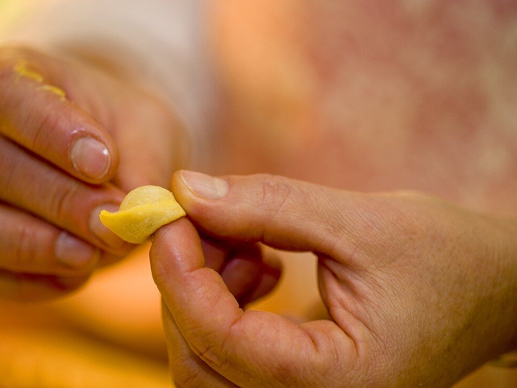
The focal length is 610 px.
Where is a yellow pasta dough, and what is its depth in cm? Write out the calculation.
Location: (142, 213)
Opposite edges: (107, 227), (175, 201)
Apparent size = √((175 − 107)² + (227 − 201)²) = 73 px
Actual size ≈ 2.2 cm
Distance = focal length × actual size / apparent size = 610 × 2.2 / 73 = 18.4 cm
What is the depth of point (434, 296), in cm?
19.1
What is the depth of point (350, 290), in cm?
19.3
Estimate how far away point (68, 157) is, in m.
0.219
